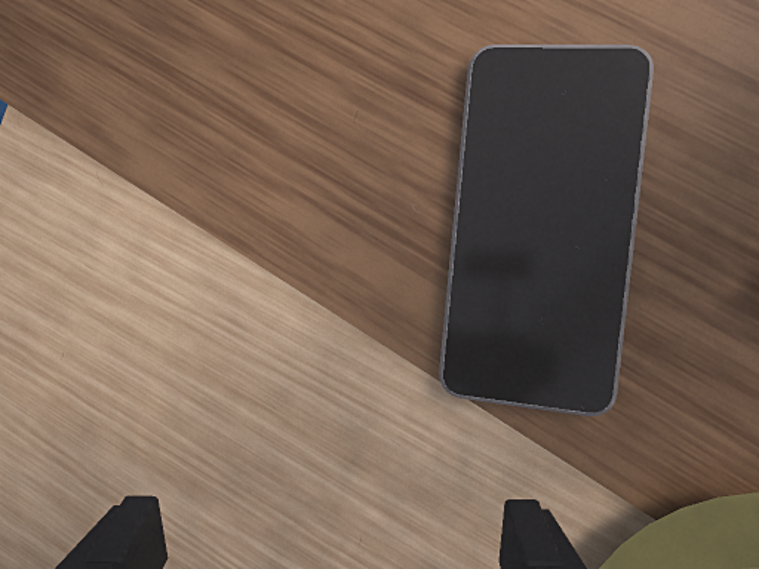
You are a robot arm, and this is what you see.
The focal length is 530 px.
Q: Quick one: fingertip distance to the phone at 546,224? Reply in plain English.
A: 6.3 in.
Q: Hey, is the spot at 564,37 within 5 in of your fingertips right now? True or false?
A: False.
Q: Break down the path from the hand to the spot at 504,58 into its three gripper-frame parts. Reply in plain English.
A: Move the gripper 2.4 in right, 3.9 in up and 6.2 in forward.
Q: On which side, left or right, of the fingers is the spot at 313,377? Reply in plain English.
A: I'm going with left.
